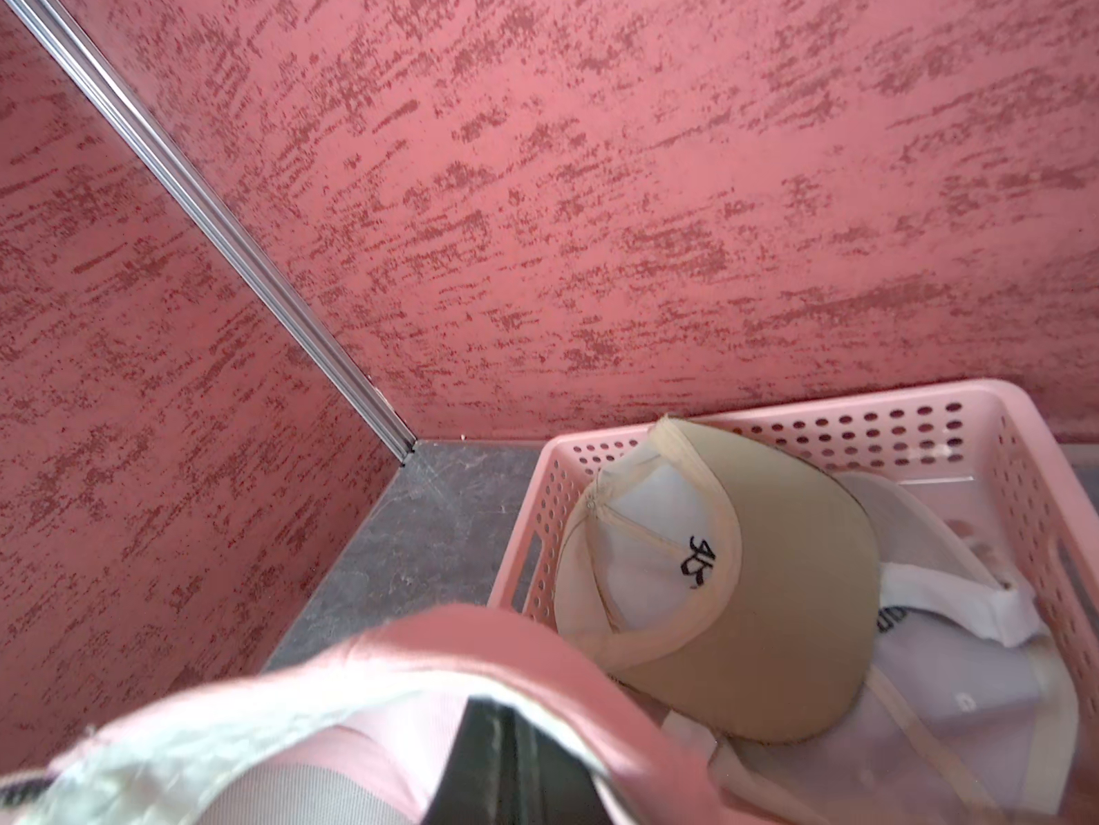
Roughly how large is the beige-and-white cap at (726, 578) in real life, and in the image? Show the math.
Real size: about 17.0 cm
Edge pixels: (665, 703), (788, 456)
Apparent size = sqrt((788 - 665)^2 + (703 - 456)^2) = 276 px
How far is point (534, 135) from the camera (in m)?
0.363
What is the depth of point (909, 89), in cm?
25.4
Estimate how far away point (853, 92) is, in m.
0.264
